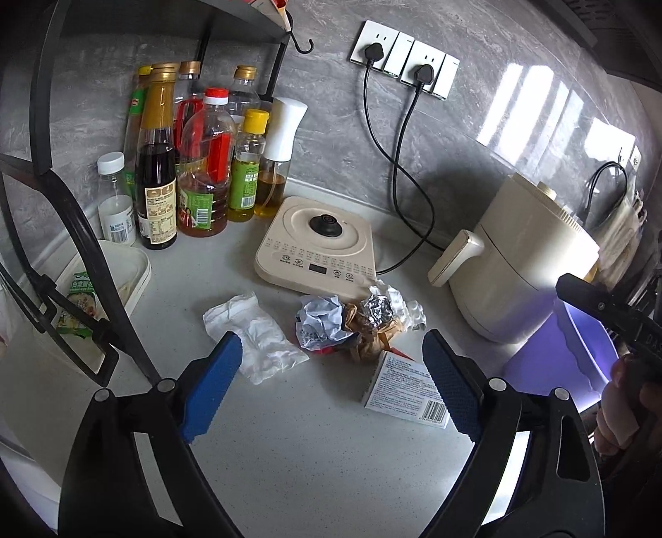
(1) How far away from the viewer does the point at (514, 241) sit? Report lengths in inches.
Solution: Looks like 12.2 in.
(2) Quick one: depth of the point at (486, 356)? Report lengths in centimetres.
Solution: It's 34.8 cm away.
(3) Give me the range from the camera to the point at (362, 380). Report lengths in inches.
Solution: It's about 10.5 in away.
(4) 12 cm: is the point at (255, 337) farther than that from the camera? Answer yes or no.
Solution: Yes.
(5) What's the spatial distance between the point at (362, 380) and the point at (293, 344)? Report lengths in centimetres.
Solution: Just about 8.9 cm.
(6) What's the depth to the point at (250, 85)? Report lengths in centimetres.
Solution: I'd estimate 31.4 cm.
